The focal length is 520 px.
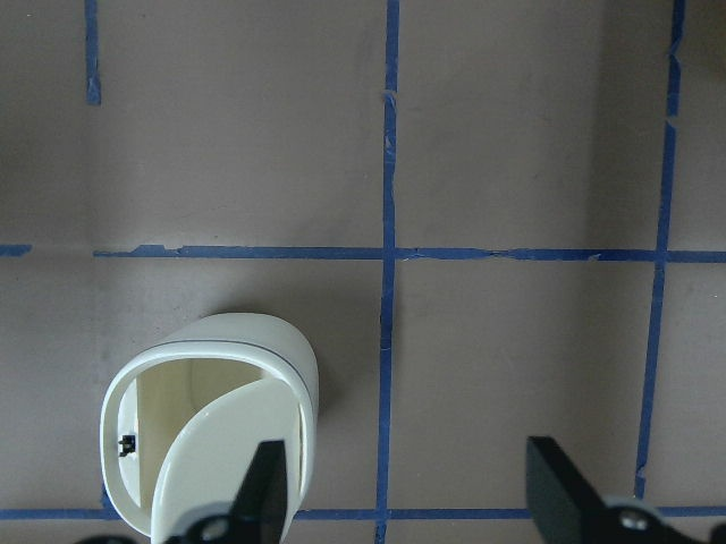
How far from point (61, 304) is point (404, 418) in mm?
310

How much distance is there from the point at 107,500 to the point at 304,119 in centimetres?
37.7

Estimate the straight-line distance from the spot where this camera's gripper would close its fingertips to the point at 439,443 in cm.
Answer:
32.5

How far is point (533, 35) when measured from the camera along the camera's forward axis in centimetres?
42.4

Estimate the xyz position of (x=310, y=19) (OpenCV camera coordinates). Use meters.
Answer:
(-0.048, -0.199, 0.419)

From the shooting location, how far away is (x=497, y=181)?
438 millimetres

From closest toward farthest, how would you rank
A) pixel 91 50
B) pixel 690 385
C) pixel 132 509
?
pixel 132 509 → pixel 91 50 → pixel 690 385

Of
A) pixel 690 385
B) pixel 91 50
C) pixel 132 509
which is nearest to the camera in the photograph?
pixel 132 509

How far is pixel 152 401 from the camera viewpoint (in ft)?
1.18

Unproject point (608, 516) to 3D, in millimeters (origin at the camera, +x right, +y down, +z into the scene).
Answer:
(50, 52, 108)

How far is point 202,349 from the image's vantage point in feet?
1.03

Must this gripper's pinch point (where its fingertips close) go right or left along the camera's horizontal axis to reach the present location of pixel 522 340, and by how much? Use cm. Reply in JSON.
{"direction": "right", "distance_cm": 12.2}

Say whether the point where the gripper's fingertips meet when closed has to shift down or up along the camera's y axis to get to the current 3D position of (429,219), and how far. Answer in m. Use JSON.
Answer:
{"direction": "up", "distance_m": 0.101}

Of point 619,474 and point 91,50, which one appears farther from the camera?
point 619,474

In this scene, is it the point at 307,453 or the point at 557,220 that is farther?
the point at 557,220

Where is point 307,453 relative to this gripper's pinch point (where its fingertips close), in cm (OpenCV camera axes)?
(-5.0, 5.8, 17.2)

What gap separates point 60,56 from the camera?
1.372ft

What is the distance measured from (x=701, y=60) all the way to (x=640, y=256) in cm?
16.8

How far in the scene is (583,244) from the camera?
447mm

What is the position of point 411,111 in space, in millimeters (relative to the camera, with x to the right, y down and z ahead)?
(34, -129, 429)

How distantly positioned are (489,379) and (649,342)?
144 millimetres

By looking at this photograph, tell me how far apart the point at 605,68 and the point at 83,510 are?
0.59 m

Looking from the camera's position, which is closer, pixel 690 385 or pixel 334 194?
pixel 334 194

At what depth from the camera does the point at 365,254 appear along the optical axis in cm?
44.3

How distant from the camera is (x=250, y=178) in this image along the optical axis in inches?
17.05

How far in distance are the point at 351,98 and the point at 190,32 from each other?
138mm

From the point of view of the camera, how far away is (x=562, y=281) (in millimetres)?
450
